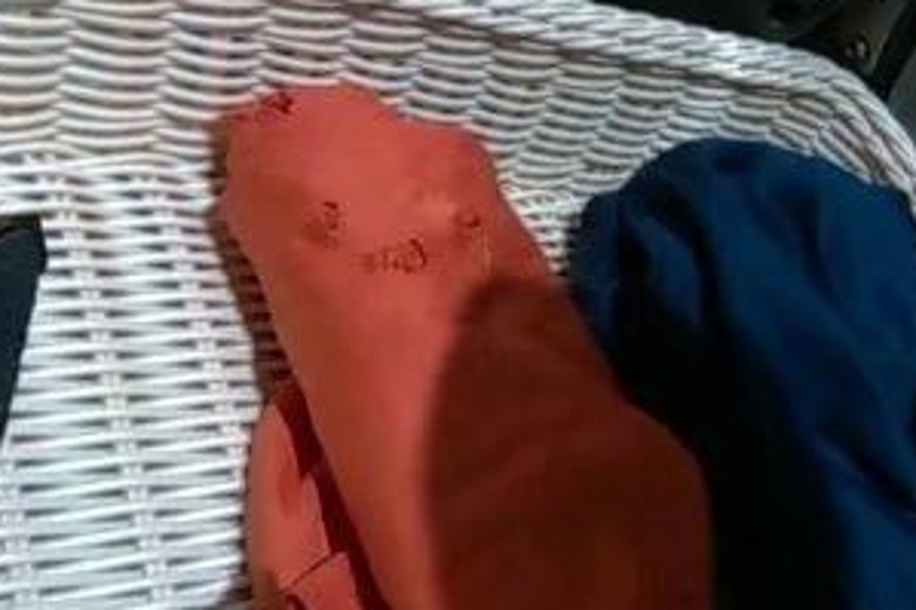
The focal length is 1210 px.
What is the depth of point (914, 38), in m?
0.423
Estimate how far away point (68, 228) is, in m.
0.283
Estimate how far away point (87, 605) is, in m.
0.238
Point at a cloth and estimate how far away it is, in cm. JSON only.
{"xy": [479, 541], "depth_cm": 24.6}
